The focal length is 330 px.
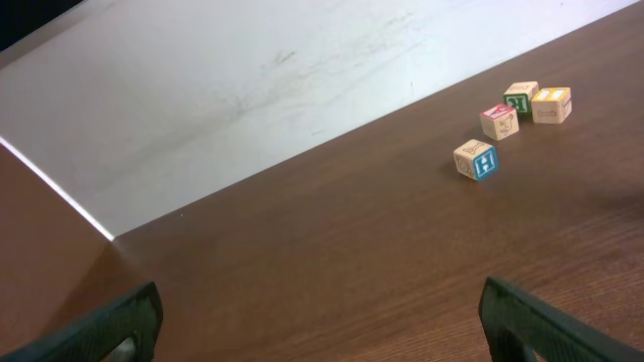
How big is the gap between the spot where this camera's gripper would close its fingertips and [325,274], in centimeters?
25.9

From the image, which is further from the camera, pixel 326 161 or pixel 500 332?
pixel 326 161

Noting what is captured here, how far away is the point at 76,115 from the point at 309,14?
44.6 cm

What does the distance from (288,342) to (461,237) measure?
18.7 centimetres

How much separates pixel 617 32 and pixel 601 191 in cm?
36.7

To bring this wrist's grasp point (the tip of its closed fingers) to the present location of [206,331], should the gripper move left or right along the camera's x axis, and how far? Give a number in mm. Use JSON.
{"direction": "left", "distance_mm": 126}

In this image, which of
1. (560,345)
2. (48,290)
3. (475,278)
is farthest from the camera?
(48,290)

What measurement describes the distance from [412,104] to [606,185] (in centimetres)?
35.5

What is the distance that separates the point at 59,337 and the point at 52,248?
68.9 cm

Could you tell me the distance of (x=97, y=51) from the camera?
52.9 centimetres

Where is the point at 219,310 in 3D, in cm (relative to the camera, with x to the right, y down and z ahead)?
(-11.9, 14.7, 37.3)

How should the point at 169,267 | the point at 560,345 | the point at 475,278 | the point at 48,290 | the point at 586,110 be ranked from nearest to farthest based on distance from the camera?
the point at 560,345
the point at 475,278
the point at 586,110
the point at 169,267
the point at 48,290

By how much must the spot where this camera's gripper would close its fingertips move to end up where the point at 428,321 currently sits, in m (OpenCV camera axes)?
(0.083, 0.076, 0.160)

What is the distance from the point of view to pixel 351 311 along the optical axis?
294 millimetres

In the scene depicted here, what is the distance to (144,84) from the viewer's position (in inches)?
21.94

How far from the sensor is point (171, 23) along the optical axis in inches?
20.21

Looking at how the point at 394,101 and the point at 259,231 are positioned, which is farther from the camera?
the point at 394,101

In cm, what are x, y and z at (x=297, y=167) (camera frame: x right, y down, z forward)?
(-4.7, -2.6, 59.4)

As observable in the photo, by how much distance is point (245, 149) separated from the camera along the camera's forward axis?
626 millimetres

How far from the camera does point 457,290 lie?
0.266 m

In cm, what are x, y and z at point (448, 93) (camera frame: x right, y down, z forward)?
(21.8, -15.5, 56.8)

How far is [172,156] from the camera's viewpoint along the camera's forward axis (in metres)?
0.625

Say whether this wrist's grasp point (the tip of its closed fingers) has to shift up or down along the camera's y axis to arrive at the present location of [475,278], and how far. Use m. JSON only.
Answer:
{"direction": "down", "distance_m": 0.045}

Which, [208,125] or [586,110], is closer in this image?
[586,110]

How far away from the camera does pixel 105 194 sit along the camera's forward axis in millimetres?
658

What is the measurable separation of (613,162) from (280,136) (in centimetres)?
47.7

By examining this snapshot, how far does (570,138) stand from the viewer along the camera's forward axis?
348mm
